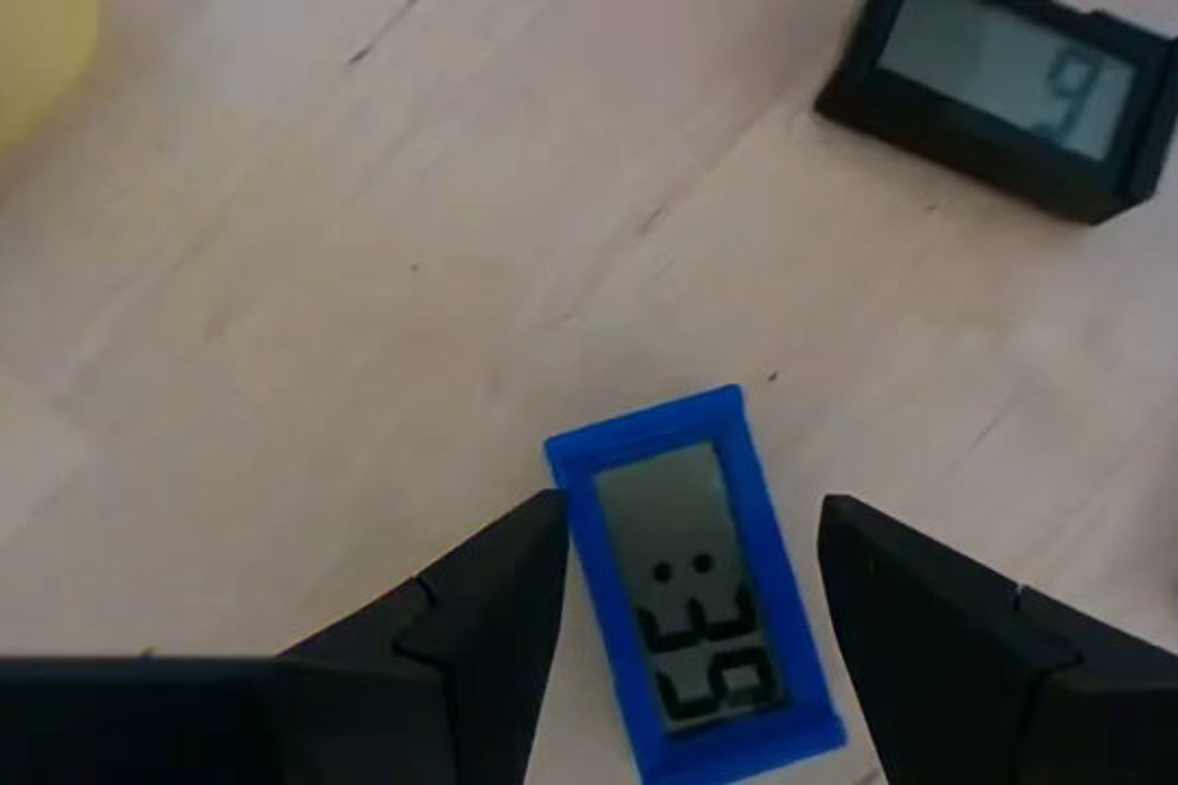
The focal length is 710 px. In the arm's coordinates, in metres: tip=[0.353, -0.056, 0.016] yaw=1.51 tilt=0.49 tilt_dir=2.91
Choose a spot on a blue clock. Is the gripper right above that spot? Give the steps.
Blue clock: pixel (690, 583)
Where the gripper would land: (681, 520)
Gap right in the picture ≈ 0.002 m
Gap up in the picture ≈ -0.010 m
Picture right, in the arm's axes = (cos(yaw), sin(yaw)) = (cos(1.51), sin(1.51)) = (0.061, 0.998)
Picture up, in the arm's axes = (-sin(yaw), cos(yaw)) = (-0.998, 0.061)
Move = gap right × picture right + gap up × picture up = 0.002 × (0.061, 0.998) + (-0.010) × (-0.998, 0.061) = (0.010, 0.001) m
Target = tip + move = (0.353, -0.056) + (0.010, 0.001) = (0.363, -0.055) m
Distance to move = √(0.010² + 0.001²) = 0.010 m
Lined up (within 0.02 m)? 0.010 < 0.02, so yes
